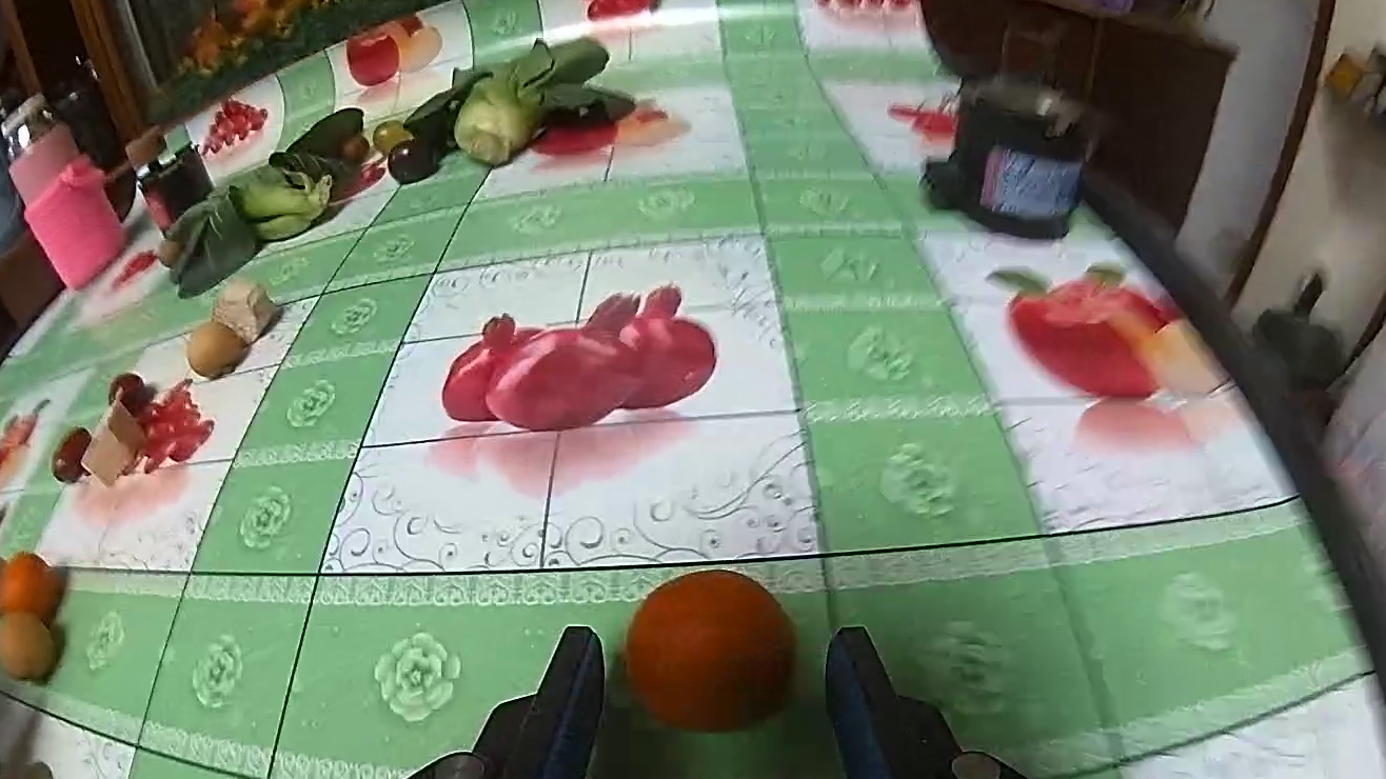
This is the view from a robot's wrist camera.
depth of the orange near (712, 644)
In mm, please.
108

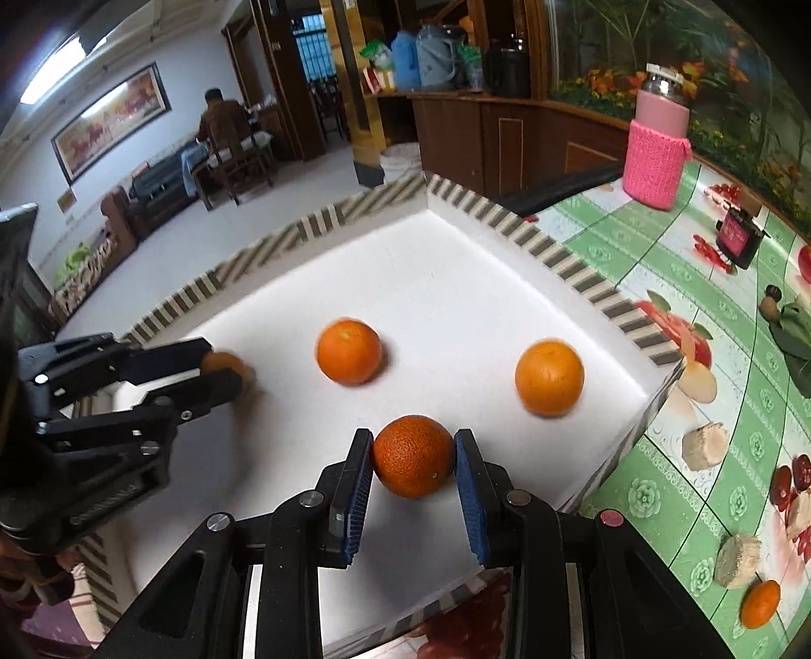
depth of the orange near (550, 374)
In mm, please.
123

